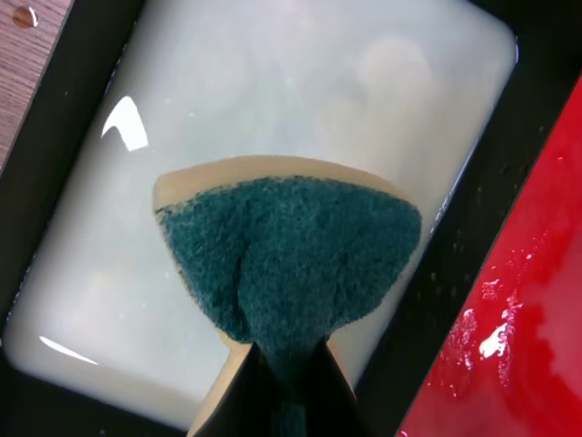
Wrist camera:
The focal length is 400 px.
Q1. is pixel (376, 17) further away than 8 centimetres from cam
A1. Yes

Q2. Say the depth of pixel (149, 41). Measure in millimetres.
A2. 178 millimetres

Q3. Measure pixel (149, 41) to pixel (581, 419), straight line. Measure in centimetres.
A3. 30.8 centimetres

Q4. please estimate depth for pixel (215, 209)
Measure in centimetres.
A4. 7.9 centimetres

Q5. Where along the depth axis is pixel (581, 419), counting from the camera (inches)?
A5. 8.8 inches

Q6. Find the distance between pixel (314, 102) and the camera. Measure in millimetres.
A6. 189 millimetres

